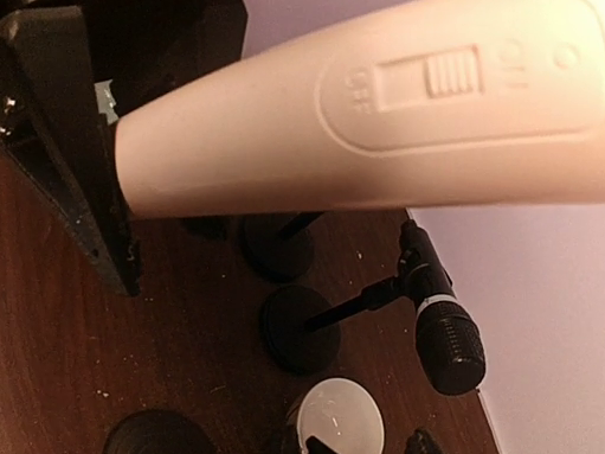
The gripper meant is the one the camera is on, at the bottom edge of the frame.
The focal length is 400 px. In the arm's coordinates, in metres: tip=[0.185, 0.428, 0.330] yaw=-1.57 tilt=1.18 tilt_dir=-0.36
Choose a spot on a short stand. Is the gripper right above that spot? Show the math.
Short stand: at (276, 241)
Where the gripper would land: (127, 450)
Offset right in the image ≈ 0.126 m
Offset up in the image ≈ 0.276 m
Image right, in the arm's axes = (cos(yaw), sin(yaw)) = (cos(-1.57), sin(-1.57)) = (0.001, -1.000)
Image up, in the arm's axes = (-sin(yaw), cos(yaw)) = (1.000, 0.001)
Move = offset right * image right + offset up * image up = 0.126 * (0.001, -1.000) + 0.276 * (1.000, 0.001) = (0.276, -0.126) m
New position = tip + move = (0.185, 0.428) + (0.276, -0.126) = (0.461, 0.302) m
Length of the move = sqrt(0.276^2 + (-0.126)^2) = 0.303 m
Lined up (within 0.02 m)? 0.303 >= 0.02, so no
